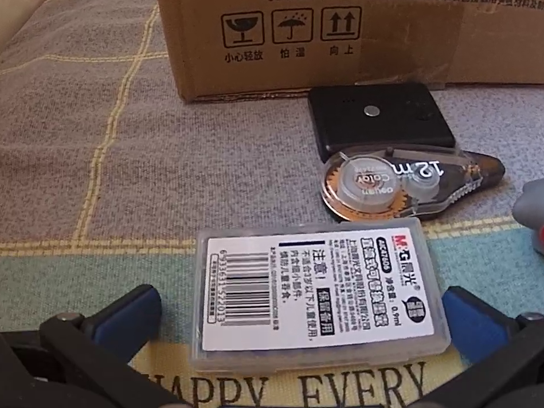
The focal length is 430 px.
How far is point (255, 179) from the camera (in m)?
0.192
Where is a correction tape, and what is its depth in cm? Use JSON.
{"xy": [364, 182], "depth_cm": 17.7}
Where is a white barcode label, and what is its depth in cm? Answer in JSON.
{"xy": [301, 290], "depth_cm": 14.4}
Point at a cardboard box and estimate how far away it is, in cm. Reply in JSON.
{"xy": [495, 14], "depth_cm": 20.1}
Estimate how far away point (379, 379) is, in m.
0.133
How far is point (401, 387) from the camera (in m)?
0.131
